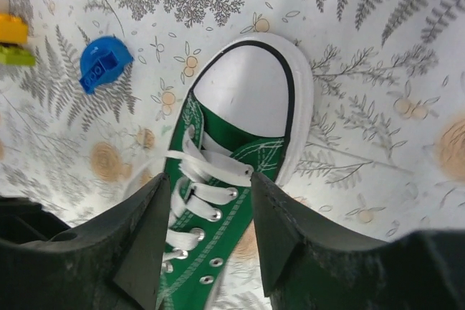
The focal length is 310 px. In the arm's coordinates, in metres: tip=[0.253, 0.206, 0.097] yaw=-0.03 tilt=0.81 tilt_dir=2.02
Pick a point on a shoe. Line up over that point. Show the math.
Shoe: at (241, 132)
Spot straight below the gripper: (241, 159)
Offset right in the picture ≈ -0.002 m
Offset up in the picture ≈ 0.016 m
Picture right, in the arm's axes = (cos(yaw), sin(yaw)) = (cos(-0.03), sin(-0.03)) = (1.000, -0.030)
Picture up, in the arm's axes = (-sin(yaw), cos(yaw)) = (0.030, 1.000)
Move = offset right · picture right + offset up · picture up = -0.002 · (1.000, -0.030) + 0.016 · (0.030, 1.000) = (-0.002, 0.016) m
Target = tip + move = (0.253, 0.206) + (-0.002, 0.016) = (0.251, 0.222) m
Distance to move = √((-0.002)² + 0.016²) = 0.016 m
Lined up already (within 0.02 m)? 0.016 < 0.02, so yes
